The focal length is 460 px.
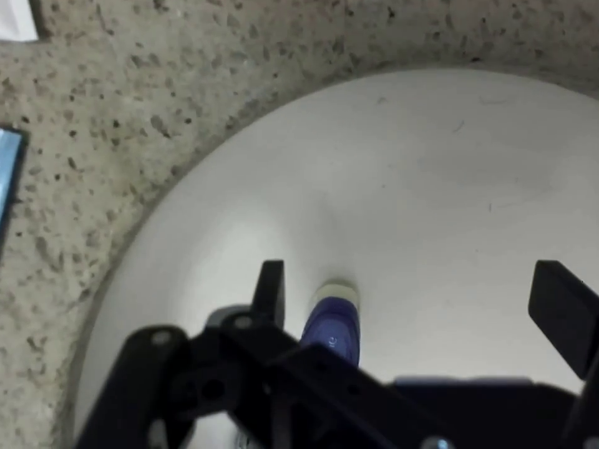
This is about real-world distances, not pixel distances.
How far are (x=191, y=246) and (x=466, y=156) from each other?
6.53 inches

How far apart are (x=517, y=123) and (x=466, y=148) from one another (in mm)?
29

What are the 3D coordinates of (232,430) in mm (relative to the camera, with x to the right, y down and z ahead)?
(-48, 148, 331)

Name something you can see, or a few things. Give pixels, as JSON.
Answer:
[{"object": "jar", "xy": [335, 324]}]

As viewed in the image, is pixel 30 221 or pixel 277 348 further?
pixel 30 221

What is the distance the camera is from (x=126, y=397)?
3.56 inches

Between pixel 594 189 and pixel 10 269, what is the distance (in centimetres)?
27.6

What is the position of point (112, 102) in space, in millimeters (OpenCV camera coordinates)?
(-65, -43, 163)

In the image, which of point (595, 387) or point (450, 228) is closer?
point (595, 387)

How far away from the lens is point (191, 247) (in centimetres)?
27.6

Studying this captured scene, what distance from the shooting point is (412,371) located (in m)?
0.31

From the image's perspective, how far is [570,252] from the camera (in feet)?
0.87

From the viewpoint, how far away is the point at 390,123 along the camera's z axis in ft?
0.76

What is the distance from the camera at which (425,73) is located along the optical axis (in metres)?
0.17

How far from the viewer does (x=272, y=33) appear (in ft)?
0.52

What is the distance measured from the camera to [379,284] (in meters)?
0.29

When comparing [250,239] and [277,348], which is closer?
[277,348]

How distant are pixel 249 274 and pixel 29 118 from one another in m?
0.16
